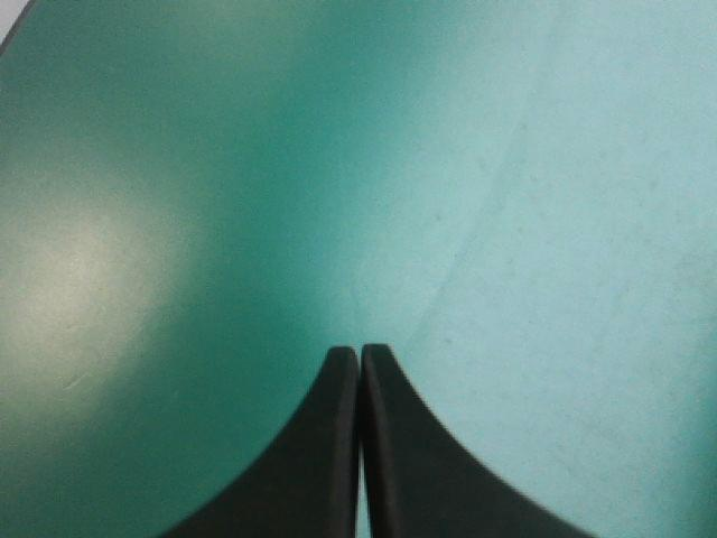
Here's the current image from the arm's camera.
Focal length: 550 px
What's the 3D distance the spot at (238,424) to the spot at (314,340)? The spot at (314,340) lies at a distance from the spot at (238,424) of about 4.4 centimetres.
what depth is the spot at (490,345) at In camera coordinates, the spot at (490,345) has a depth of 23.5 centimetres.
How far does the spot at (314,340) lie from the point of view of this shot? Looking through the camera, the spot at (314,340) is about 22.8 centimetres away.
Quick one: depth of the spot at (238,424)? The estimated depth of the spot at (238,424) from the camera is 22.1 centimetres.
At what distance from the camera does the spot at (484,343) appear? The spot at (484,343) lies at roughly 23.4 centimetres from the camera.
Say the depth of the spot at (269,307). In camera coordinates, the spot at (269,307) has a depth of 22.7 centimetres.
Estimate the camera's range to the spot at (443,220). Measured from the camera, the spot at (443,220) is 23.9 centimetres away.
Distance from the spot at (443,220) to the spot at (546,376)? A straight line from the spot at (546,376) to the spot at (443,220) would be 7.9 centimetres long.
